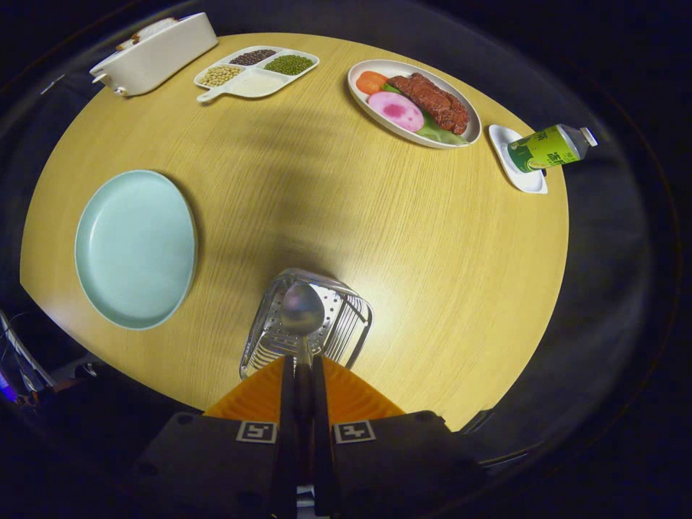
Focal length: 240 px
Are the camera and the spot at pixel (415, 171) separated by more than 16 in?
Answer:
no
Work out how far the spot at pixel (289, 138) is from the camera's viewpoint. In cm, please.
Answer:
Its depth is about 24.2 cm.
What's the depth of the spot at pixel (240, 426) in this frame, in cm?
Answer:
The depth is 5.5 cm.
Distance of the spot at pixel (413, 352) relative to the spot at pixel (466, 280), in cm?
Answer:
About 12.2 cm, straight-line.
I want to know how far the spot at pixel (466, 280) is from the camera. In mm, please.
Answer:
Looks like 275 mm.
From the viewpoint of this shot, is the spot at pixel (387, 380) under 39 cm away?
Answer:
yes
